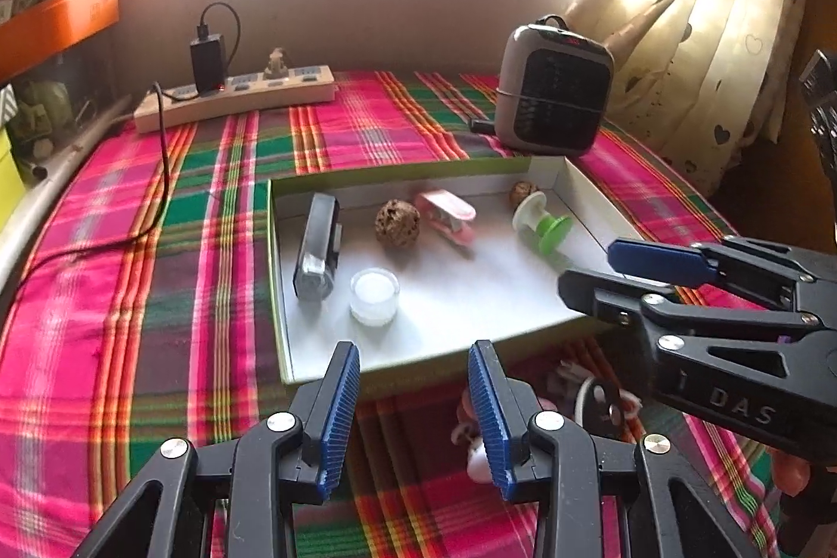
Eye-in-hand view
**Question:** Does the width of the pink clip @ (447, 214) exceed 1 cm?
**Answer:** Yes.

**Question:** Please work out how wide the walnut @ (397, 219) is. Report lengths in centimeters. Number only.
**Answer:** 2.7

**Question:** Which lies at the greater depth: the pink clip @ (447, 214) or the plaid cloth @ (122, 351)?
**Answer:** pink clip

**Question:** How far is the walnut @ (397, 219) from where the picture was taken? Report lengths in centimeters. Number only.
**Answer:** 22.0

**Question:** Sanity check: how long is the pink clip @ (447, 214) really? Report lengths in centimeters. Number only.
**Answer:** 4.6

